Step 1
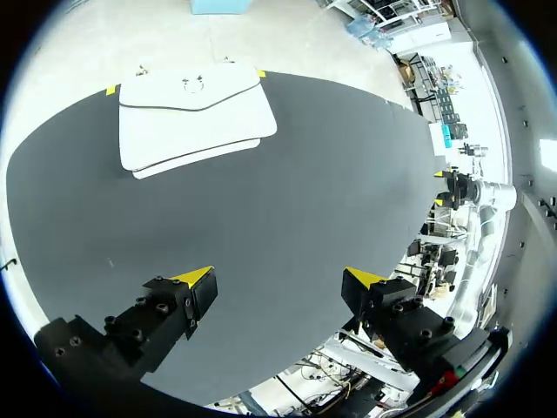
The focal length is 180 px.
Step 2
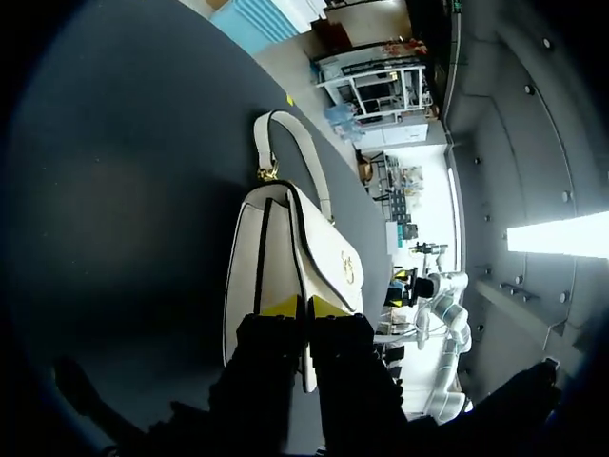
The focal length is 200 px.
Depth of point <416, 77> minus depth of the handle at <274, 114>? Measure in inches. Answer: 85.1 in
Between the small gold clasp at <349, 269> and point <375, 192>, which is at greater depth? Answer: point <375, 192>
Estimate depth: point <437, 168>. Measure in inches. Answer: 184.3 in
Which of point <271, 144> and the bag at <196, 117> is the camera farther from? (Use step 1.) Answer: point <271, 144>
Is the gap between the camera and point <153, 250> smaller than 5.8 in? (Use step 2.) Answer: yes
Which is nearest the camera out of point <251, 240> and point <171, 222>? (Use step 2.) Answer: point <171, 222>
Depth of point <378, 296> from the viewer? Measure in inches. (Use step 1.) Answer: 3.0 in
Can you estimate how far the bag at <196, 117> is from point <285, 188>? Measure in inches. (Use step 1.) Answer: 7.8 in
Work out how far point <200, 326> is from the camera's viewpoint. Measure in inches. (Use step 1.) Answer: 9.9 in
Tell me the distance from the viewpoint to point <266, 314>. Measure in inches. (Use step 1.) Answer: 12.7 in
